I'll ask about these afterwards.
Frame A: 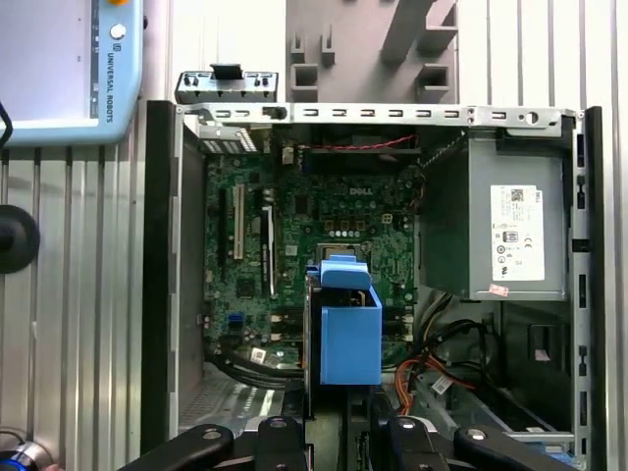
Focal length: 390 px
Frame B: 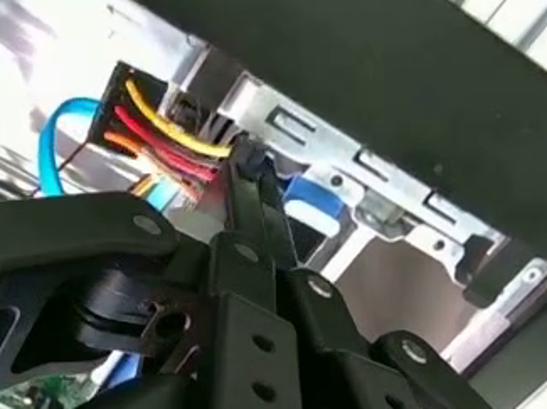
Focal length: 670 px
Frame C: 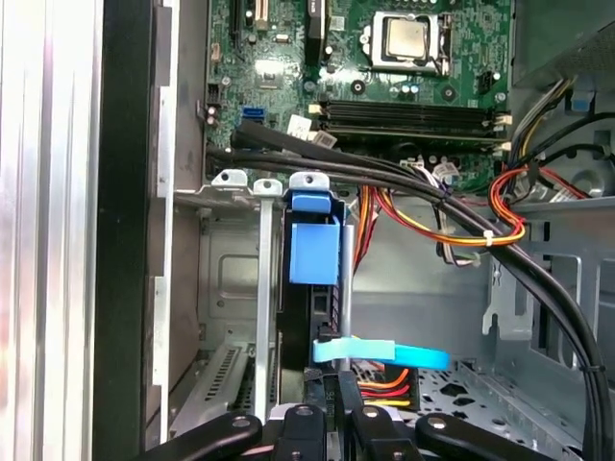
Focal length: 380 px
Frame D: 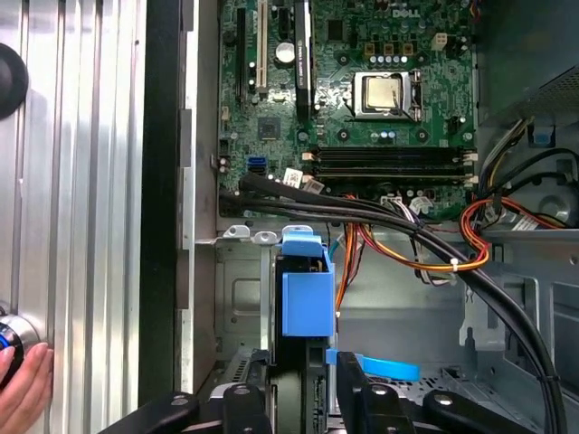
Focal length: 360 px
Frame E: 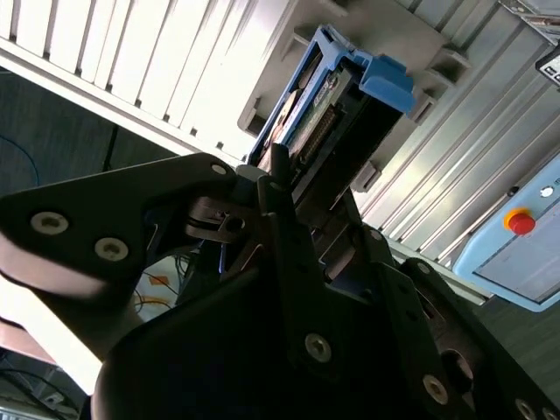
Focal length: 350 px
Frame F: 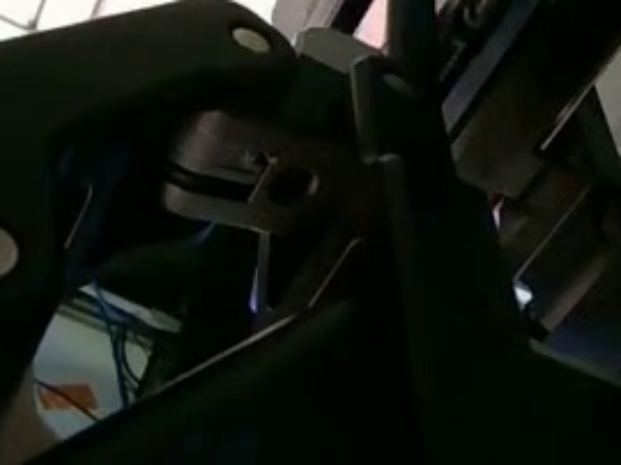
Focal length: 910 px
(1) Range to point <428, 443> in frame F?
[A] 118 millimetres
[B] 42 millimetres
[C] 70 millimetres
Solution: C
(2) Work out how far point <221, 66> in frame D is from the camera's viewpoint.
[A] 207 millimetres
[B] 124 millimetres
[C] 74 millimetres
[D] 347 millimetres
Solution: D
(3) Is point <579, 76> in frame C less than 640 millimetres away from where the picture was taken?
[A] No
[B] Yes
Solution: B
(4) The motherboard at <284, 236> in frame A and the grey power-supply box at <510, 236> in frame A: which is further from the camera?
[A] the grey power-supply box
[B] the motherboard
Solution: B
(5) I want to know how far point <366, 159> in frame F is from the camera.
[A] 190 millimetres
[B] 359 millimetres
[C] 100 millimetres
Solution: C
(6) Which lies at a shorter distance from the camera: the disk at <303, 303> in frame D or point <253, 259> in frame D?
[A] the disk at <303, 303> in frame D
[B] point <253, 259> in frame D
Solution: A
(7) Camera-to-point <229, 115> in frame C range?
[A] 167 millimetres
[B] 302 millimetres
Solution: B
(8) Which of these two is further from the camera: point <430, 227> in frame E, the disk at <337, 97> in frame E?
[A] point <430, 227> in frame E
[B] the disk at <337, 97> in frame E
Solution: A
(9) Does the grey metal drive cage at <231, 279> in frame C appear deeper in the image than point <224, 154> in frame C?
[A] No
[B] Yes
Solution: B
